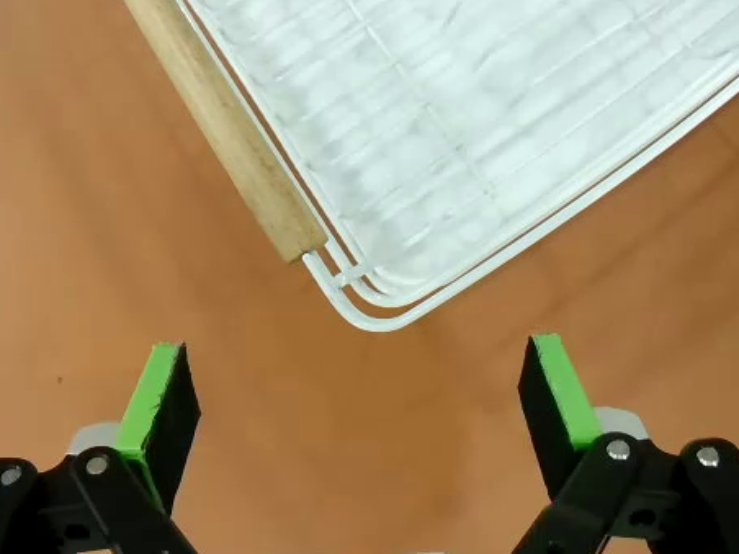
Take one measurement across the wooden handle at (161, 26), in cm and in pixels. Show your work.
Physical size ~ 1.4 cm
Endpoints: (145, 37), (183, 14)
Apparent size = sqrt((183 - 145)**2 + (37 - 14)**2) = 44 px
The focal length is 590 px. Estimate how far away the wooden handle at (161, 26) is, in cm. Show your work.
Depth = focal length * physical size / apparent size = 590 * 1.4 / 44 = 18.8 cm
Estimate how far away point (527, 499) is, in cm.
27.3
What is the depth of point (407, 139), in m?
0.298
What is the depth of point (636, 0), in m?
0.290
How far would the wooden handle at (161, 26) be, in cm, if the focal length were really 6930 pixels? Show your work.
Depth = focal length * physical size / apparent size = 6930 * 1.4 / 44 = 220.5 cm
